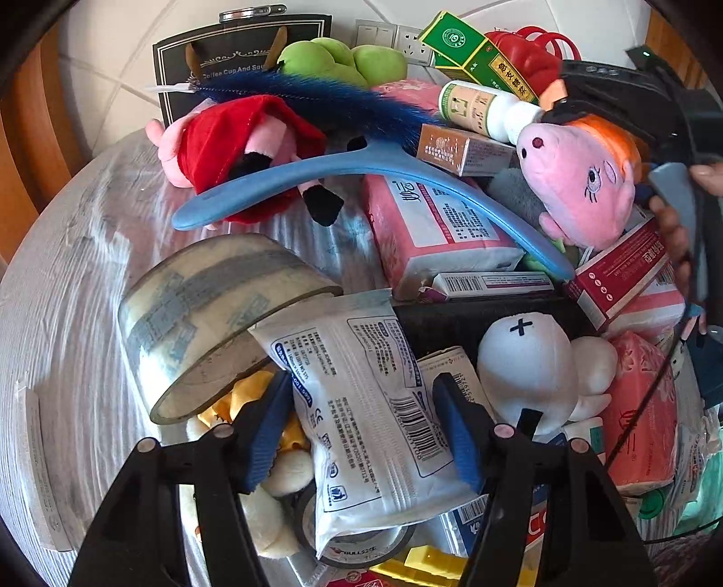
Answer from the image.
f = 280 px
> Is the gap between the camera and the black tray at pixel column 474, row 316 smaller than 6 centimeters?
no
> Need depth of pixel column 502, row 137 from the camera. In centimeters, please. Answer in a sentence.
Pixel column 502, row 137 sits 18.3 centimeters from the camera.
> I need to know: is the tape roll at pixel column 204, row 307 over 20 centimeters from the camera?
no
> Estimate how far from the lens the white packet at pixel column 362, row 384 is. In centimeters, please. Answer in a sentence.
The distance between the lens and the white packet at pixel column 362, row 384 is 9.5 centimeters.
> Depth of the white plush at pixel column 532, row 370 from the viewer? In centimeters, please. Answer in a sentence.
The white plush at pixel column 532, row 370 appears at a camera distance of 9.6 centimeters.
